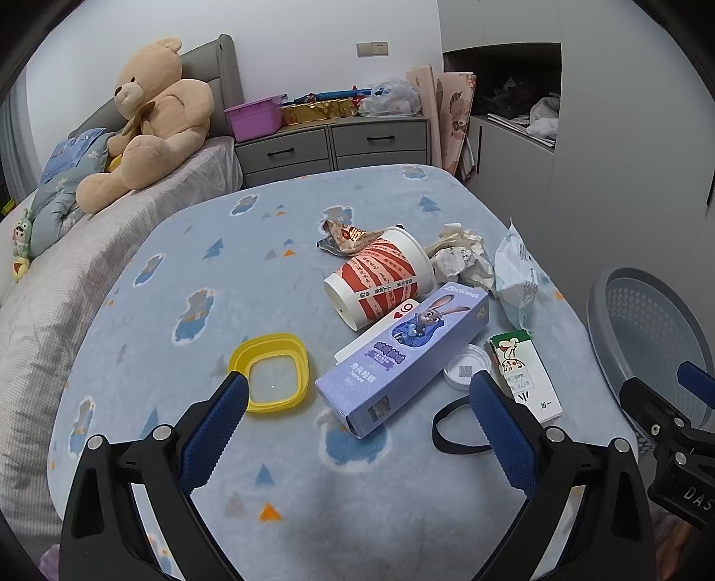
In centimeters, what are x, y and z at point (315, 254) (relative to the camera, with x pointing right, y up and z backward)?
(-5.6, 6.4, -34.2)

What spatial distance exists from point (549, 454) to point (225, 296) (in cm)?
33.4

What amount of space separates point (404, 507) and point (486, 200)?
126.2 centimetres

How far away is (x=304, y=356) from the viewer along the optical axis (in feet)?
0.72

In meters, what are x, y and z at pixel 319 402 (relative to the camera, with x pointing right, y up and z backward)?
(-0.031, -0.076, -0.206)

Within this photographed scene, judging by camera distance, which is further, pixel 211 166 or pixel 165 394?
pixel 211 166

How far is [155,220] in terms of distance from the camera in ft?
1.90

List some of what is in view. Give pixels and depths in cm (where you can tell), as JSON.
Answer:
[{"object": "clear round lid", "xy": [467, 364]}, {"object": "red-striped paper cup", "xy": [380, 279], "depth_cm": 22.0}, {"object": "white wrapper", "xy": [516, 277]}, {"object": "teddy bear", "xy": [152, 121]}, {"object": "blue blanket", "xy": [224, 277], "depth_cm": 33.1}, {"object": "purple carton", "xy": [402, 358], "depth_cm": 18.1}]

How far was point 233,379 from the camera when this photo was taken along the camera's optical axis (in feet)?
0.33

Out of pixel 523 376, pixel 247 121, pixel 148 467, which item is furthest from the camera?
pixel 247 121

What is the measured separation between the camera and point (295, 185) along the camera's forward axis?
524 mm

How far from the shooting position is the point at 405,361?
0.18m

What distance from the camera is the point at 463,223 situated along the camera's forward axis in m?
0.37

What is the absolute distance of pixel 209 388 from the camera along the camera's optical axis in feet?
0.72

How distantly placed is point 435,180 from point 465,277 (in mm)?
298

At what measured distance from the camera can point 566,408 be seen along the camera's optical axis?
0.17 metres

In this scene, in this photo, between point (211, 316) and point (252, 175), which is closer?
point (211, 316)

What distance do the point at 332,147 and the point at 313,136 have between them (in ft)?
0.34
